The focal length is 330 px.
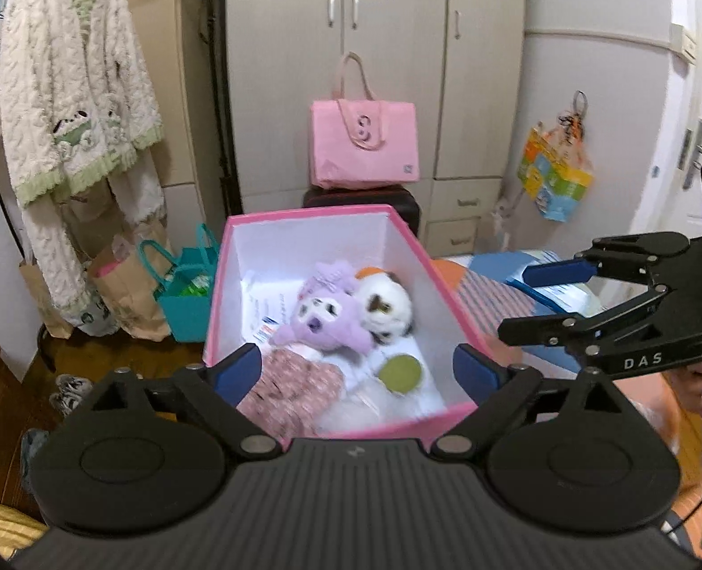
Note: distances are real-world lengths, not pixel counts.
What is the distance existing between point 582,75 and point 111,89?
143.8 cm

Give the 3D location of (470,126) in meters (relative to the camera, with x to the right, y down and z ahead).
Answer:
(0.447, -0.588, 1.086)

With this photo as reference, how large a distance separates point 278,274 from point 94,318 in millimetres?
947

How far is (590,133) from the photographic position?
755mm

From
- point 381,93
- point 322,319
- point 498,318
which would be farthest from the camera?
point 381,93

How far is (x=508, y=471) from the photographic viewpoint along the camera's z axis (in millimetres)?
50

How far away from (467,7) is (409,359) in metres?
1.16

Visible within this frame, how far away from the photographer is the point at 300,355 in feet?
1.02

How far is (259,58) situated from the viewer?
78.9 cm

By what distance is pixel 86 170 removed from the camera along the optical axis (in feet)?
1.91

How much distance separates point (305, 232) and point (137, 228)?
2.865ft

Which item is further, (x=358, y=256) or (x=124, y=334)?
(x=124, y=334)

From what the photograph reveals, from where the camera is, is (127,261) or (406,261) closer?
(406,261)

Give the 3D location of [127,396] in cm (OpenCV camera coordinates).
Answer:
(-6.1, 3.1, 7.2)

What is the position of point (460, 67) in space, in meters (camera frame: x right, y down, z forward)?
(0.378, -0.747, 0.930)

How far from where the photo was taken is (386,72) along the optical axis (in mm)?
901

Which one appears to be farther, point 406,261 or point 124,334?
point 124,334

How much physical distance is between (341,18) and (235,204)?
2.450ft

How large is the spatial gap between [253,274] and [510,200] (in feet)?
3.98

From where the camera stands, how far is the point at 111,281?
81.9cm

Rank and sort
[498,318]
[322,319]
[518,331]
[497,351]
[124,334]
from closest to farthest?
[518,331] → [322,319] → [497,351] → [498,318] → [124,334]

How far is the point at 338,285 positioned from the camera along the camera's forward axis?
353 mm

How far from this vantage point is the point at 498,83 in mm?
992
